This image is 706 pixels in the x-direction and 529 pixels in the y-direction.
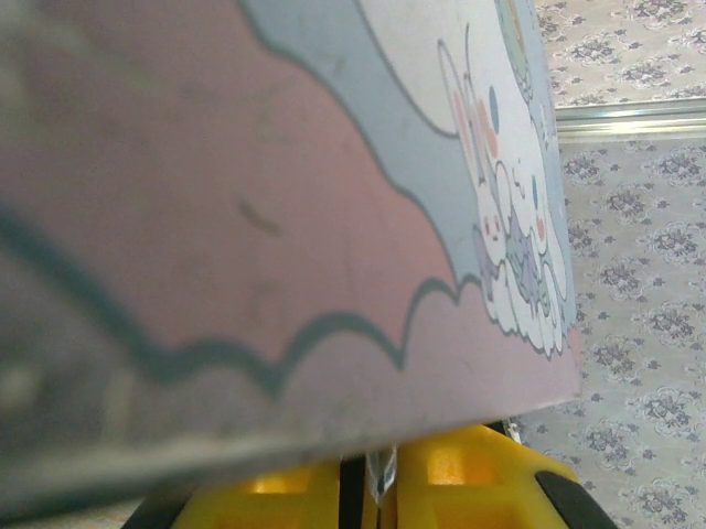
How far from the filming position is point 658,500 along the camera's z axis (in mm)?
539

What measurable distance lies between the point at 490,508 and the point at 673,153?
2.475 ft

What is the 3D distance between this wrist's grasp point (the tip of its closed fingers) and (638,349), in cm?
63.3

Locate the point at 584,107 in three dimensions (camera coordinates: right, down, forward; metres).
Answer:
(0.355, -0.248, 0.674)

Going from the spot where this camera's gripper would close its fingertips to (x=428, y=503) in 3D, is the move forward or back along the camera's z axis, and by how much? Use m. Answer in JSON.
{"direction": "back", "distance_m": 0.035}

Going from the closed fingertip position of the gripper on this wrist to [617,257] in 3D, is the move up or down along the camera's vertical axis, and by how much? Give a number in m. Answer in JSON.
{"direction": "up", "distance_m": 0.047}

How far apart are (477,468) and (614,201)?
70.5 cm

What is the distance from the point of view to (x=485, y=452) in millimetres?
67

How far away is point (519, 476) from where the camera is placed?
62mm

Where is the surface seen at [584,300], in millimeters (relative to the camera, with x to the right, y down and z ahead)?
(333, 52, 635)

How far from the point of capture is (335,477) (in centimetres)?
6.2

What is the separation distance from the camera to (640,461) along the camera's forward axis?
557 millimetres

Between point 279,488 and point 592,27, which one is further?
point 592,27

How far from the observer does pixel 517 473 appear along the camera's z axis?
6.2 cm

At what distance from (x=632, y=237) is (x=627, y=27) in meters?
0.282

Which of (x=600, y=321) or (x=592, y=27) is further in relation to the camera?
(x=600, y=321)

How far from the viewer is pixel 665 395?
56.4 cm

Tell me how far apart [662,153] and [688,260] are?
167 millimetres

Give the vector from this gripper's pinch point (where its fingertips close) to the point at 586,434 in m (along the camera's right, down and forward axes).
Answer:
(0.312, 0.199, 0.497)

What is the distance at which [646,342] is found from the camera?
58.8 cm

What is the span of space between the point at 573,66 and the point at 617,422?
49.2 centimetres

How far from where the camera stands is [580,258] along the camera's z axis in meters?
0.652

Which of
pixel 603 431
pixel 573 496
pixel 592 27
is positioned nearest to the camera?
pixel 573 496

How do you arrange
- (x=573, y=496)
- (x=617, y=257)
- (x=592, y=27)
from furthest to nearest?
(x=617, y=257) → (x=592, y=27) → (x=573, y=496)

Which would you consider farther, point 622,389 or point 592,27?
point 622,389

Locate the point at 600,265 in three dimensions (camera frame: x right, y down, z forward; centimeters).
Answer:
(35.9, 0.0, 63.8)

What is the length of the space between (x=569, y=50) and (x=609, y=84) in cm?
9.9
